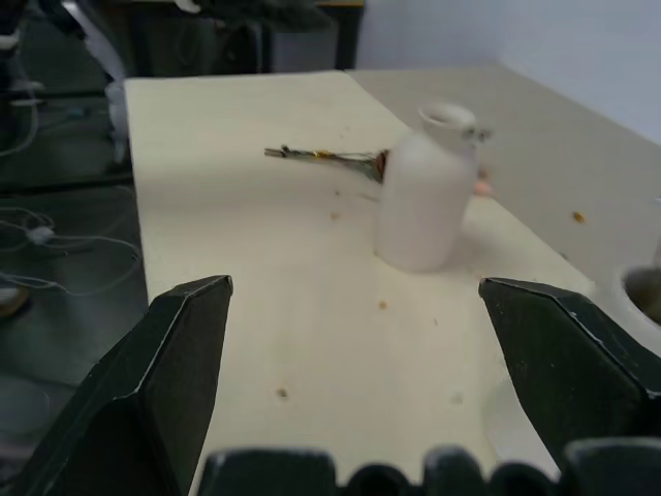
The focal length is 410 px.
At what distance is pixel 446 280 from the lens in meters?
0.377

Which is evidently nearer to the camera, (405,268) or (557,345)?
(557,345)

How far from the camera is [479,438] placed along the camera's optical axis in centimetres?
26.3

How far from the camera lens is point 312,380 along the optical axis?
0.282 m

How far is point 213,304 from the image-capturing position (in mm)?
89

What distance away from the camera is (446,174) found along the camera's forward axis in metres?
0.314

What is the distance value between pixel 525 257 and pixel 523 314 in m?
0.365

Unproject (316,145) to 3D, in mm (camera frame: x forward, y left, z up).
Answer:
(542, 13, 134)

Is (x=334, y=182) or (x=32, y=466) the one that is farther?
(x=334, y=182)

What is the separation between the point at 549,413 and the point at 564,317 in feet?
0.062

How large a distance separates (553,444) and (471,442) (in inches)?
8.39

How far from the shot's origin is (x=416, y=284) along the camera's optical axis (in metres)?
0.369

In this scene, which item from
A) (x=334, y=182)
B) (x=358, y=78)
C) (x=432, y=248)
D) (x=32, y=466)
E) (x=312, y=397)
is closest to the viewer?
(x=32, y=466)

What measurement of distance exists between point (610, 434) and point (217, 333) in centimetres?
7.5

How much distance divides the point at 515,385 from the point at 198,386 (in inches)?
2.58

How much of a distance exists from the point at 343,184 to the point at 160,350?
0.426m

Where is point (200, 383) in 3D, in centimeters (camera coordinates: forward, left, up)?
(7.6, 2.4, -2.6)

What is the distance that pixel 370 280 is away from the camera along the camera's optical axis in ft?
1.203

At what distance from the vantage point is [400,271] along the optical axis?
379 mm

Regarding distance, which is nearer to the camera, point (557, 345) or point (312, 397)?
point (557, 345)

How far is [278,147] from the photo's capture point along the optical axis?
20.87 inches

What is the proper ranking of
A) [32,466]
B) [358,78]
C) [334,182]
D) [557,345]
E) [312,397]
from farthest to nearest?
[358,78] → [334,182] → [312,397] → [557,345] → [32,466]

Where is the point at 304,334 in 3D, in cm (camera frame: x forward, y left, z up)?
(31.2, 1.7, -6.7)
